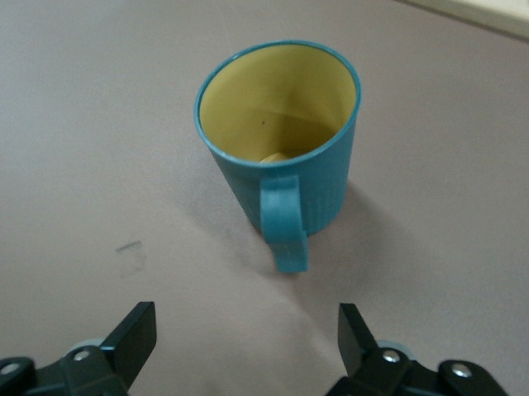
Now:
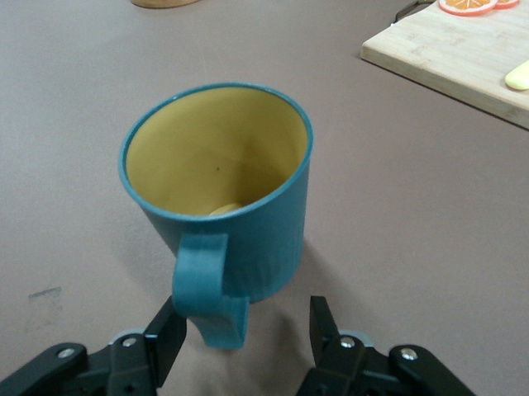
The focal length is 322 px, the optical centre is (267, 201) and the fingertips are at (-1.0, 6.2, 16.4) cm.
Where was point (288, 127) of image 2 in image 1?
[333, 78]
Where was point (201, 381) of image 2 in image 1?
[274, 301]
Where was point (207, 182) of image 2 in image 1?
[255, 136]
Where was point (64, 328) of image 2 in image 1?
[153, 272]
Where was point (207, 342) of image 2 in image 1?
[278, 268]
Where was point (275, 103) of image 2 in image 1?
[320, 57]
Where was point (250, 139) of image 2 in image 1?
[294, 92]
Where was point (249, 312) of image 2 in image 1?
[307, 244]
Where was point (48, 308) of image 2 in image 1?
[134, 258]
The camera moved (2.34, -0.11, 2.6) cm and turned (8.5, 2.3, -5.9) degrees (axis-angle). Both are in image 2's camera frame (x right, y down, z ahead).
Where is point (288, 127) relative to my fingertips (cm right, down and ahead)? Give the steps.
Match in image 1: (333, 78)
Lens distortion: small
Without the rotation = (333, 78) rotated by (-8.5, -2.3, 5.9) degrees = (326, 137)
Shift in x = 326 - 288 = 38 px
Pixels from centre = 326 - 267 = 59 px
Depth = (focal length · move right - pixels from centre · move ahead) / shift = (322 · 2.34 - 59 · 2.6) / 38 = (753.48 - 153.4) / 38 = 600.08 / 38 = 15.8 cm
Right of the camera = (x - centre x) · depth / focal length = (288 - 267) · 15.8 / 322 = 1.0 cm
Down from the camera = (y - centre y) · depth / focal length = (127 - 201) · 15.8 / 322 = -3.6 cm
Offset = (right, down, depth) - fingertips = (1.0, -3.6, 15.8) - (-1.0, 6.2, 16.4) = (2.0, -9.8, -0.6) cm
Between the fingers? no
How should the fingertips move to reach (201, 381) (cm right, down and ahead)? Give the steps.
Match in image 1: (274, 301)
Lens distortion: small
Without the rotation = (274, 301) rotated by (-8.5, -2.3, 5.9) degrees = (248, 356)
Shift in x = 248 - 201 = 47 px
Pixels from centre = 248 - 267 = -19 px
Depth = (focal length · move right - pixels from centre · move ahead) / shift = (322 · 2.34 - (-19) · 2.6) / 47 = (753.48 - (-49.4)) / 47 = 802.88 / 47 = 17.1 cm
Right of the camera = (x - centre x) · depth / focal length = (201 - 267) · 17.1 / 322 = -3.5 cm
Down from the camera = (y - centre y) · depth / focal length = (381 - 201) · 17.1 / 322 = 9.6 cm
Offset = (right, down, depth) - fingertips = (-3.5, 9.6, 17.1) - (-1.0, 6.2, 16.4) = (-2.5, 3.4, 0.7) cm
Between the fingers? no
